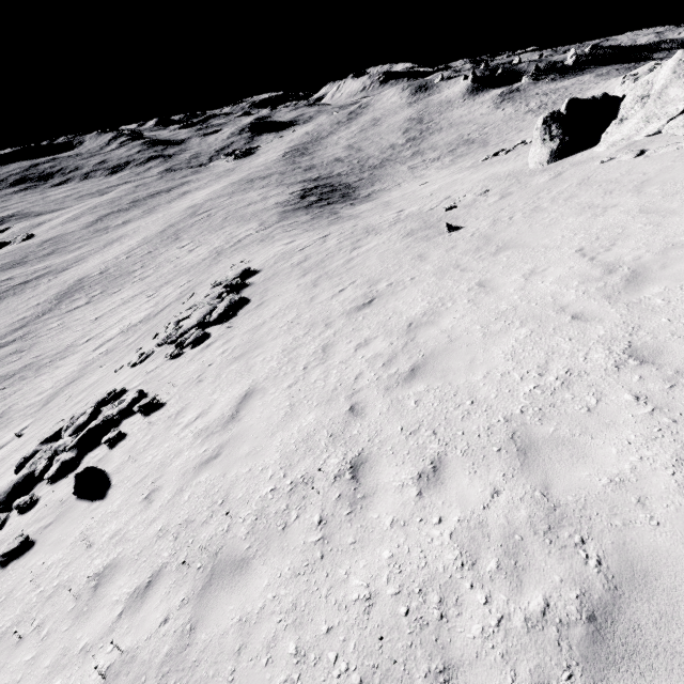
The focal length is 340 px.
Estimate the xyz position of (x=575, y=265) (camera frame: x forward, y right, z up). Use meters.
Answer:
(7.41, 5.06, 1.66)

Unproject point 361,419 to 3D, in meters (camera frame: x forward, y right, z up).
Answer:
(5.82, 0.34, -1.32)

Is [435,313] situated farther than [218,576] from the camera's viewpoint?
Yes

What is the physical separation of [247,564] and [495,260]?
9.04 m

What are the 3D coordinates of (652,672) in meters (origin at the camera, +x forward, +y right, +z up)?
(2.37, 2.15, -2.29)

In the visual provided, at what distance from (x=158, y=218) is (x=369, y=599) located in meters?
71.2

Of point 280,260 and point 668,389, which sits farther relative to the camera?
point 280,260

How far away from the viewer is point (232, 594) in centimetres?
402

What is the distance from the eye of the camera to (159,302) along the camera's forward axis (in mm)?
25531

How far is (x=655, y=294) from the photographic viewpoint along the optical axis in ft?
18.4

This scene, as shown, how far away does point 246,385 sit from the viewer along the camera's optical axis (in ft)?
28.3

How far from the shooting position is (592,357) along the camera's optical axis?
5.02m

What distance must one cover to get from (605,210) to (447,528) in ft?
32.8

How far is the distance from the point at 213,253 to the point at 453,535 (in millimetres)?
31077

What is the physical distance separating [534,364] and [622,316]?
5.46ft

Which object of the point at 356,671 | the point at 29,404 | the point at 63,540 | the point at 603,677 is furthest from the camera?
the point at 29,404

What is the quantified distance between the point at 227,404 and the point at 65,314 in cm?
3161

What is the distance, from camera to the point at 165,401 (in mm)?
10055

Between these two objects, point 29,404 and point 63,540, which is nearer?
point 63,540

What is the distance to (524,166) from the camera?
800 inches

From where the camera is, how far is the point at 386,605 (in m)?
3.32

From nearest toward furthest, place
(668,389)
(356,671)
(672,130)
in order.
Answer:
(356,671) → (668,389) → (672,130)

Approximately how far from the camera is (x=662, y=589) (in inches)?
106
